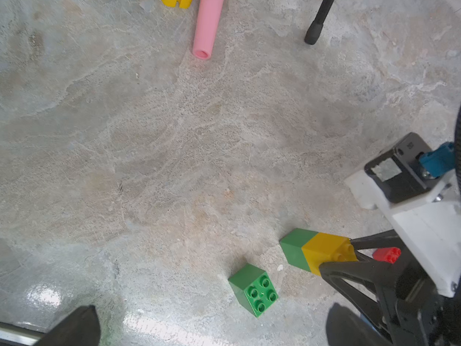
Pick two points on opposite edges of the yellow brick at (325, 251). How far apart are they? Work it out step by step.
Physical span: about 4.7 cm
Edge pixels: (306, 259), (349, 242)
Span in the image = sqrt((349 - 306)^2 + (259 - 242)^2) = 46 px
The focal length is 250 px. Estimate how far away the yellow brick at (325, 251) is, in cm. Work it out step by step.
Depth = focal length * physical span / span in the image = 250 * 4.7 / 46 = 25.5 cm
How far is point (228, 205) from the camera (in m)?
0.285
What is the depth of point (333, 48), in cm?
36.7
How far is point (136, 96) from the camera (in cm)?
26.0
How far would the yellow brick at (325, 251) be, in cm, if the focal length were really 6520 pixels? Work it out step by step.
Depth = focal length * physical span / span in the image = 6520 * 4.7 / 46 = 666.2 cm
